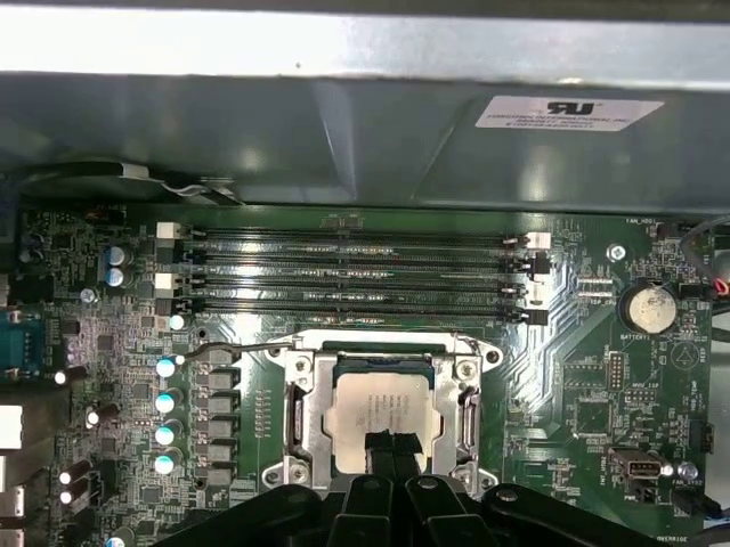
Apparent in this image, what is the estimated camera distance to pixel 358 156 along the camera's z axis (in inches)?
4.86

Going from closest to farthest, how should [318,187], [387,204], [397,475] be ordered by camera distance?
1. [397,475]
2. [318,187]
3. [387,204]

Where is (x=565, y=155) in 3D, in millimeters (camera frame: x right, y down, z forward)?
(51, -32, 114)

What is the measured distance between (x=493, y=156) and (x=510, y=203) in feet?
0.247

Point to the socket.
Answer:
(298, 422)

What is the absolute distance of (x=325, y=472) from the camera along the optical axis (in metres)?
0.192

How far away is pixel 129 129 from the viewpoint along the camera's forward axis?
0.114 m

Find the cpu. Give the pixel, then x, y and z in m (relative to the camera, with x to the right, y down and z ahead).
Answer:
(383, 405), at (0.008, 0.053, 0.191)

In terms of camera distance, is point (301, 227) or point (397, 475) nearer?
point (397, 475)

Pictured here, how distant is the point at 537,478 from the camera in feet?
0.653

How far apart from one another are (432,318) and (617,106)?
127 millimetres

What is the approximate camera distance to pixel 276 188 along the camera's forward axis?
0.599ft

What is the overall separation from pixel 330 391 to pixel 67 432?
0.396 feet

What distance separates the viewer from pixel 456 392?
192mm

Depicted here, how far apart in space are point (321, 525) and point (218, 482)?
0.111 metres

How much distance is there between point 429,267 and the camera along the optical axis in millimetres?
196

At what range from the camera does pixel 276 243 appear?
0.197 meters

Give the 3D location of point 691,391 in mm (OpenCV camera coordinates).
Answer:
(145, 50, 198)

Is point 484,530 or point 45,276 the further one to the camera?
point 45,276
